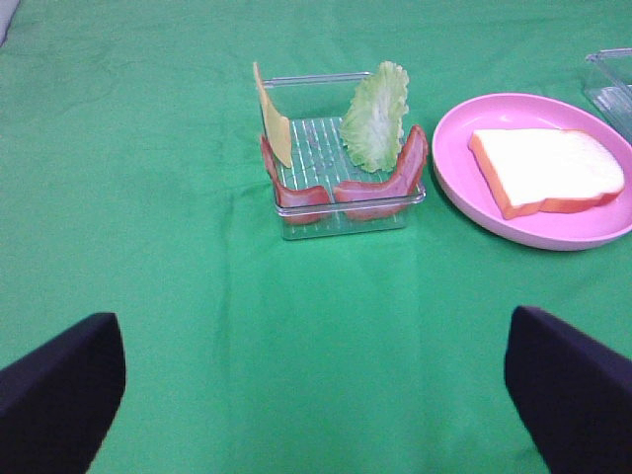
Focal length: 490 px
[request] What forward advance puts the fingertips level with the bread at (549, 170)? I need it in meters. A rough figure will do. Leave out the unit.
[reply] 0.36
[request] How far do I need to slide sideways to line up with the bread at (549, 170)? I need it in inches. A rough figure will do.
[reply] right: 9
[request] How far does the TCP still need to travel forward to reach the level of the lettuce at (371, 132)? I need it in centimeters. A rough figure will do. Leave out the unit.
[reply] 39
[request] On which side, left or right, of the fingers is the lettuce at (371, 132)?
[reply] right
